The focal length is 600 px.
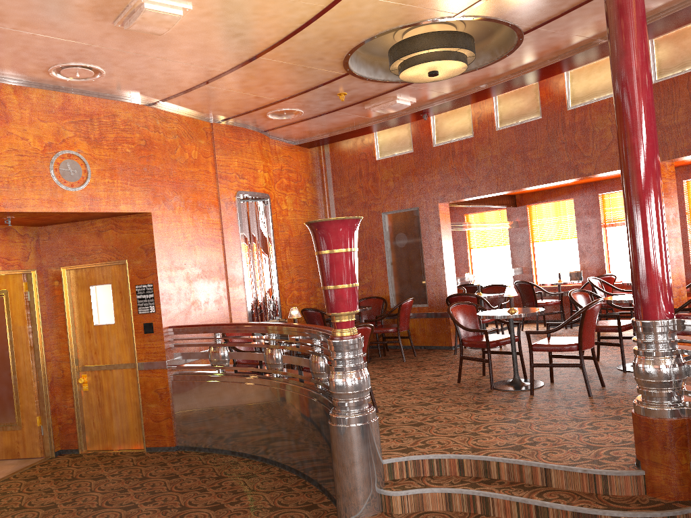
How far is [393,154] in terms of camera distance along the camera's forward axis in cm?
882

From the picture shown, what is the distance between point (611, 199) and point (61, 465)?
838cm

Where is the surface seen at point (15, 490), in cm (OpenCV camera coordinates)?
(-296, 200, 536)

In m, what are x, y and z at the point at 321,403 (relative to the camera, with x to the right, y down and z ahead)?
(-0.18, 1.01, 4.47)

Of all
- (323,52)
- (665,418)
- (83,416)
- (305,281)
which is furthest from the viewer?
(305,281)

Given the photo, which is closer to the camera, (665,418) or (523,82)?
(665,418)

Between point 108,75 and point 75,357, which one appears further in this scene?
point 75,357

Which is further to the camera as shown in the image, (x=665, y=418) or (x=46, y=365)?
(x=46, y=365)

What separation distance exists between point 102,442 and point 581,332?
4972mm

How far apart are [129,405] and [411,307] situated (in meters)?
4.17

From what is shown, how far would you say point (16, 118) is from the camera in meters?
5.17

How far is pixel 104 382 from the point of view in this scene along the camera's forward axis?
6.37 m

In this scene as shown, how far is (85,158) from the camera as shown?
561cm

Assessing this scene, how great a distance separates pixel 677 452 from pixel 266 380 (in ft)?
10.8

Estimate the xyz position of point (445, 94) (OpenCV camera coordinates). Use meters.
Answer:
(1.17, -2.03, 7.05)

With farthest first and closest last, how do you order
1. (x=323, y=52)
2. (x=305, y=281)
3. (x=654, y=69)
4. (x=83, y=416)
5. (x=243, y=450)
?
(x=305, y=281) > (x=83, y=416) > (x=654, y=69) > (x=243, y=450) > (x=323, y=52)

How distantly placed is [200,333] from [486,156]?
4286 mm

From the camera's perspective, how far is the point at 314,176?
30.4 feet

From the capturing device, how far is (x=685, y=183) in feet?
28.1

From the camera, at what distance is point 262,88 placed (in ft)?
20.1

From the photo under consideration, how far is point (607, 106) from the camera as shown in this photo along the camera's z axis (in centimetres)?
647

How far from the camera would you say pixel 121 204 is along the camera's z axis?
19.2 ft

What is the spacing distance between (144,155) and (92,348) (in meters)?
2.13
